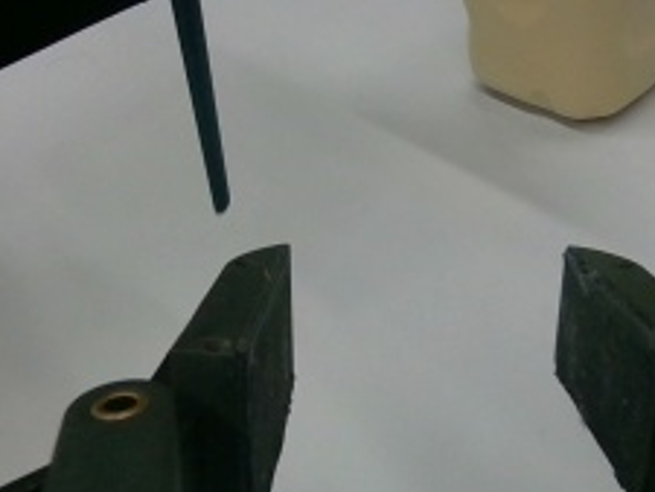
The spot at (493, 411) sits 18.2 centimetres from the camera.
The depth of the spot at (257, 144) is 31.7 centimetres.
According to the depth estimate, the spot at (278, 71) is 36.8 centimetres from the camera.
